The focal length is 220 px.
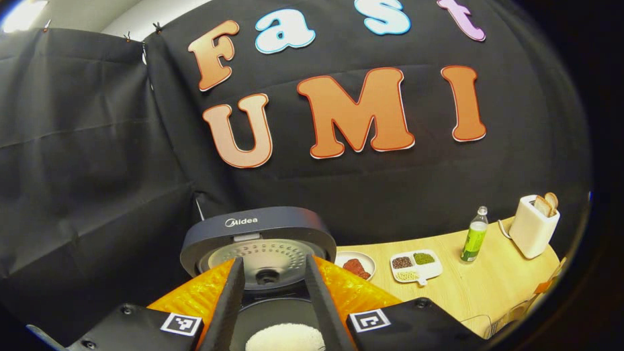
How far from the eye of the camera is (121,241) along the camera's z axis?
0.496 m

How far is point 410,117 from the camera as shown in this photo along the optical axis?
624 millimetres

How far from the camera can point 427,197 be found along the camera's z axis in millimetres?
679

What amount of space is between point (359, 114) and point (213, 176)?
29.50 inches

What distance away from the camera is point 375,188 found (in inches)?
28.69

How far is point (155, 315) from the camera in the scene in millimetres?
53

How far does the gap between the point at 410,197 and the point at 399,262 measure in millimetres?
249

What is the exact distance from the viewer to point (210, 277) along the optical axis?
0.108 metres

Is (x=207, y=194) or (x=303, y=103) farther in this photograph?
(x=207, y=194)

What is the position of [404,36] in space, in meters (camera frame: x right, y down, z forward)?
(0.343, -0.506, 0.525)

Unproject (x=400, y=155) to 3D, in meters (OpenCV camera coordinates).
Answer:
(0.299, -0.072, 0.672)

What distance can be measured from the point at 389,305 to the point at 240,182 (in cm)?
86.7

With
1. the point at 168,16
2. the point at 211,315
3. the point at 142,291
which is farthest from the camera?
the point at 168,16

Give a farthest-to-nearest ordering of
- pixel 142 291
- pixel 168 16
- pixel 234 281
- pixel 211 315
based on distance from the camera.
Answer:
pixel 168 16 → pixel 142 291 → pixel 234 281 → pixel 211 315

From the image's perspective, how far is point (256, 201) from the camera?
0.881 m

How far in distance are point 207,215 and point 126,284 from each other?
0.613 meters

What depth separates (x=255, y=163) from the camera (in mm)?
816

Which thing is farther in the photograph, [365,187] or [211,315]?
[365,187]

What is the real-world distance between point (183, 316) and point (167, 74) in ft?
3.958

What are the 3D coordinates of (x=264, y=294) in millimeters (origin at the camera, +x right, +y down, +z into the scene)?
(-77, 260, 344)

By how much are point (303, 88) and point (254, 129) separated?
0.839 feet

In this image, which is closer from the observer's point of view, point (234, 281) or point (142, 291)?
point (234, 281)

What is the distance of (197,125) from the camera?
895 millimetres
